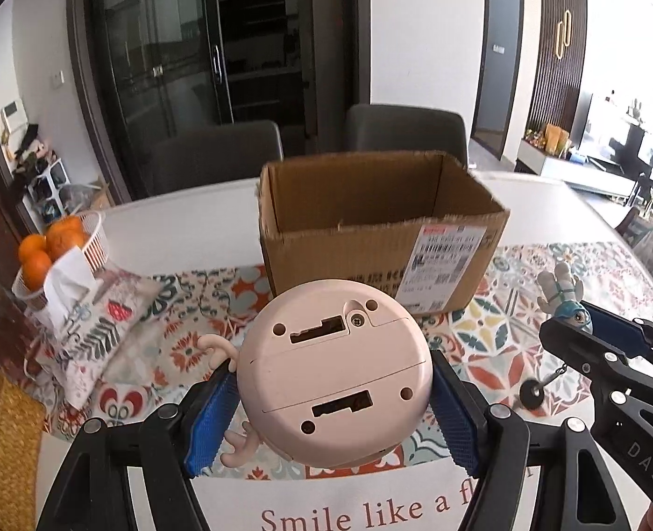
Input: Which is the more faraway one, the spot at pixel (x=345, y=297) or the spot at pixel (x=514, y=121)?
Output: spot at pixel (x=514, y=121)
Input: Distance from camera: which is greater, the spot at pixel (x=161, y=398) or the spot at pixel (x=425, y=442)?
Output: spot at pixel (x=161, y=398)
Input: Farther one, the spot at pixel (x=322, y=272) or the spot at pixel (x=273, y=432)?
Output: spot at pixel (x=322, y=272)
